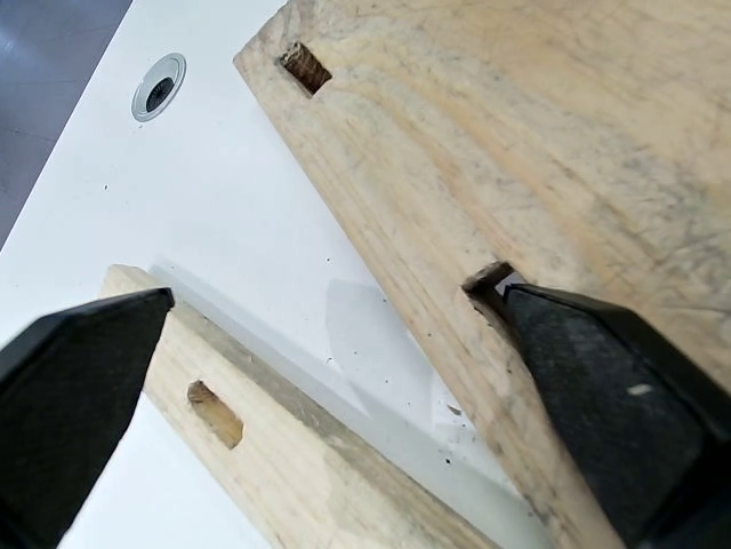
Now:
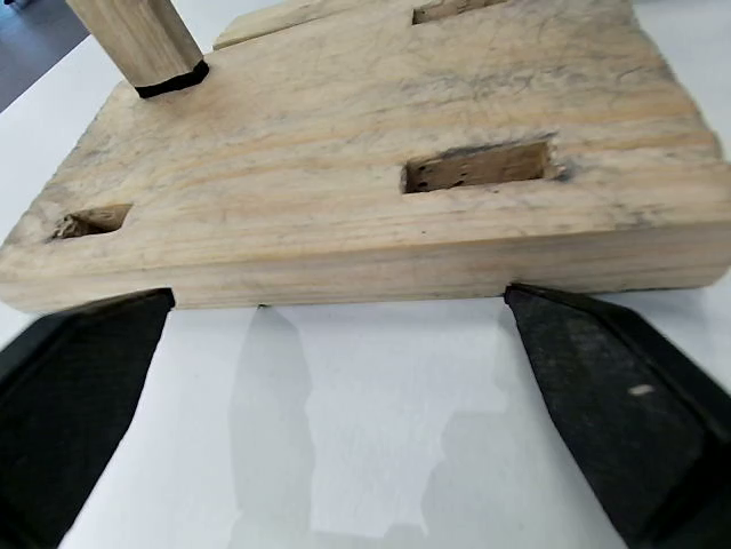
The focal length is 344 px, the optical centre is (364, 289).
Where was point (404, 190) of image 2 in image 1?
moved
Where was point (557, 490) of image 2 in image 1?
out of view
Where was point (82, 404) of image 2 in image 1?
on the gripper
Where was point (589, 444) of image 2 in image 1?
on the gripper
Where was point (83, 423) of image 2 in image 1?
on the gripper
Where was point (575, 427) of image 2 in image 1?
on the gripper
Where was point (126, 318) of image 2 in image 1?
on the gripper
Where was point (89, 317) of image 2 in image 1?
on the gripper
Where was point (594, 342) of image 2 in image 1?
on the gripper
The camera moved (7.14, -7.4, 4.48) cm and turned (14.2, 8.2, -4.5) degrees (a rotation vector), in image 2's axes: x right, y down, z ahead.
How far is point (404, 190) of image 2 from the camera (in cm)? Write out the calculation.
Match in image 1: it moved, so can't triangulate
Estimated depth ≈ 9.3 cm
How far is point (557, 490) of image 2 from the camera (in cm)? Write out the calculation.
Match in image 1: out of view, so can't triangulate
Estimated depth ≈ 7.7 cm
